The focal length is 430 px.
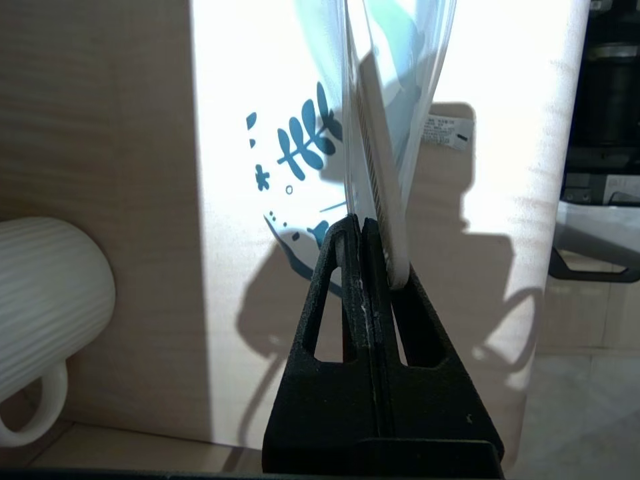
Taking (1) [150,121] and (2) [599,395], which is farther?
(2) [599,395]

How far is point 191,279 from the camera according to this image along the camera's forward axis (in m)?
0.274

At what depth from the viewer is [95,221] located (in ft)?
0.907

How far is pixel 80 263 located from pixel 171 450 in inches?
5.62

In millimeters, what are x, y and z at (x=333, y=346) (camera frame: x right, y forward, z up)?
(8, 263, -65)

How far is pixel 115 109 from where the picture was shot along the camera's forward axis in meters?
0.256

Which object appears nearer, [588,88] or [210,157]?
[210,157]

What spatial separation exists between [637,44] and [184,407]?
81.6 centimetres

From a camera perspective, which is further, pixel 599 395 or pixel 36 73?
pixel 599 395

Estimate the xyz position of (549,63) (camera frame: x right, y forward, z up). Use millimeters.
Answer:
(115, 215, 89)

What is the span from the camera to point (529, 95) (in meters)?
0.218

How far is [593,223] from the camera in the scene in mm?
701

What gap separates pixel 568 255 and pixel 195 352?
69.8cm

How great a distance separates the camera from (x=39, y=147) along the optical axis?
27.1cm

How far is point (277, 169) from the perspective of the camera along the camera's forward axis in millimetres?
248

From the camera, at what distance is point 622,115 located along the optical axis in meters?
0.700

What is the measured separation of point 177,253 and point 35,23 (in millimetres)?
157

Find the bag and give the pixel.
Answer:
(395, 80)
